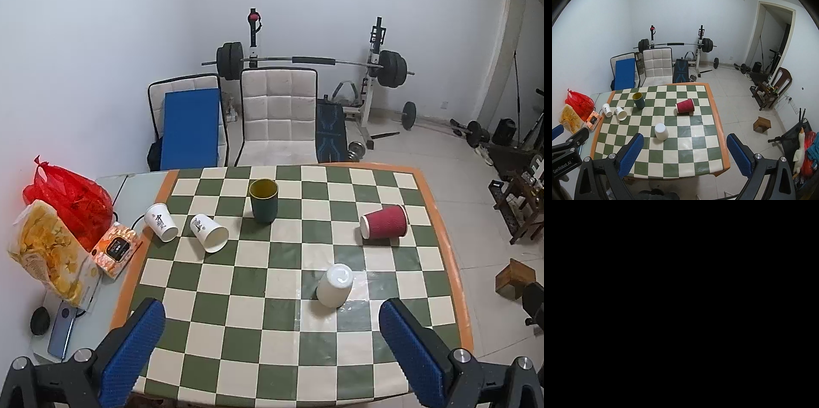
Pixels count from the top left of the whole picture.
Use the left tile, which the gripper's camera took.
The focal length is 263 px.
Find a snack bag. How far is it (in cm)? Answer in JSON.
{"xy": [49, 253], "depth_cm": 41.7}
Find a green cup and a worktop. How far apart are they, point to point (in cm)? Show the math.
Green cup: at (264, 201), depth: about 63.1 cm
Worktop: at (425, 260), depth: about 61.5 cm
Gap in the image plane: about 46.2 cm
Depth gap = 63.1 - 61.5 = 1.6 cm
Distance = sqrt(gap in the image plane^2 + depth gap^2) = sqrt(46.2^2 + 1.6^2) = 46.2 cm
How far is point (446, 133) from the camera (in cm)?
238.4
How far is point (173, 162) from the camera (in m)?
1.23
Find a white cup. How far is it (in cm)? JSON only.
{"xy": [335, 285], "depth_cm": 49.5}
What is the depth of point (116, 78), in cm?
87.8
